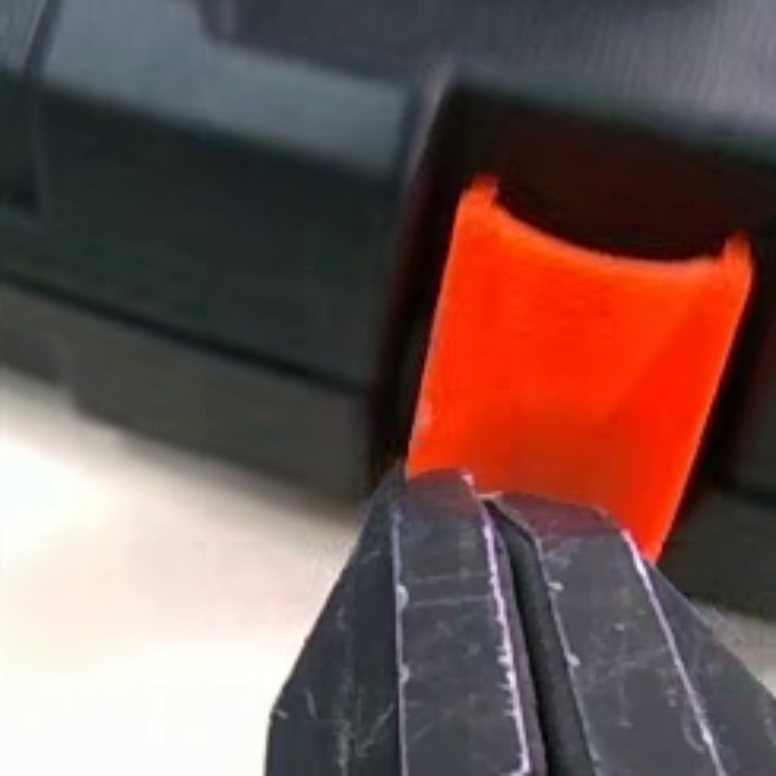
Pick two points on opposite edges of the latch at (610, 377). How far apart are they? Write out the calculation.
True size ≈ 2.8 cm
Endpoints: (430, 337), (714, 401)
Apparent size = √((714 − 430)² + (401 − 337)²) = 291 px
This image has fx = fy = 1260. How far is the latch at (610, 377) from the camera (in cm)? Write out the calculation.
Distance = focal length × true size ÷ apparent size = 1260 × 2.8 ÷ 291 = 12.1 cm
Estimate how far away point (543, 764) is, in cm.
6.5
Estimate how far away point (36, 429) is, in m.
0.17
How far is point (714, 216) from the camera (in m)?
0.12
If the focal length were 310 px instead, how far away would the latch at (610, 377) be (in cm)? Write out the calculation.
Distance = focal length × true size ÷ apparent size = 310 × 2.8 ÷ 291 = 3.0 cm
